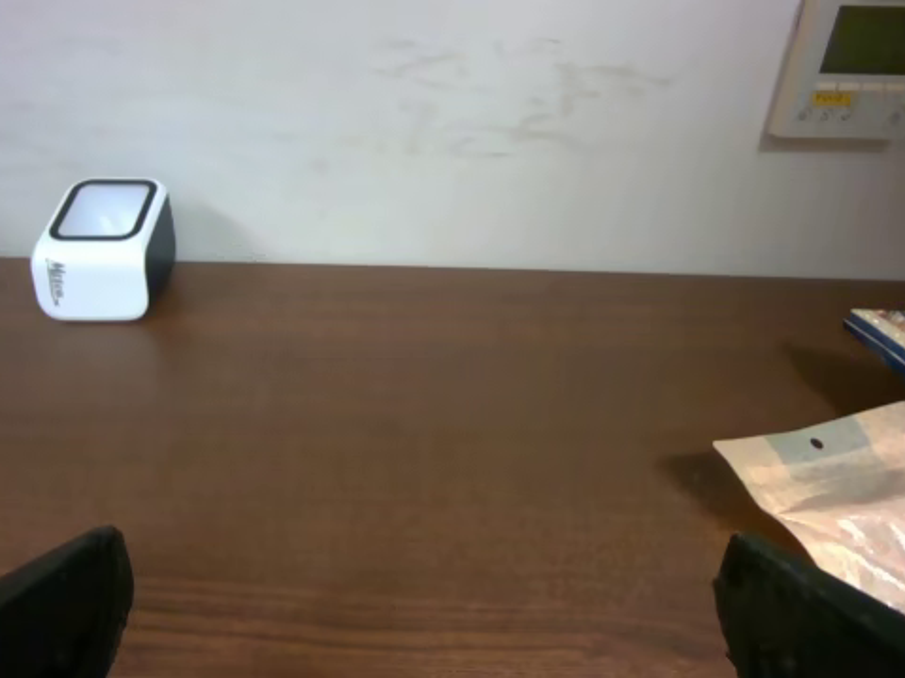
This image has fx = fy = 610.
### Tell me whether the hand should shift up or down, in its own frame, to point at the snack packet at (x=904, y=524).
down

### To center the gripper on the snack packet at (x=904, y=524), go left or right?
right

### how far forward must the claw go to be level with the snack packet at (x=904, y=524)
17.6 cm

